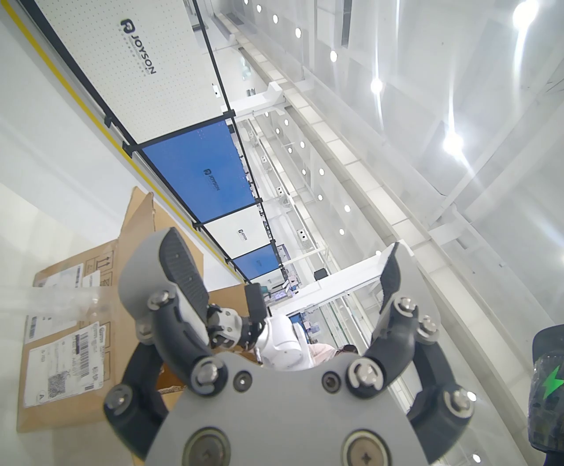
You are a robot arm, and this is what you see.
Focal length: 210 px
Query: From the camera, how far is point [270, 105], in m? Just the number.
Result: 11.217
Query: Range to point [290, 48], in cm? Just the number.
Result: 1152.8
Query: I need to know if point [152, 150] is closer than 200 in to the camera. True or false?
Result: true
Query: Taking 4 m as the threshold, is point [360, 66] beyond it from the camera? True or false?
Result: true
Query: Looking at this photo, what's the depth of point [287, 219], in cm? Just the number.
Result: 1105.1
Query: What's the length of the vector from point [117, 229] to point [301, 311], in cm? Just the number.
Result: 795.8
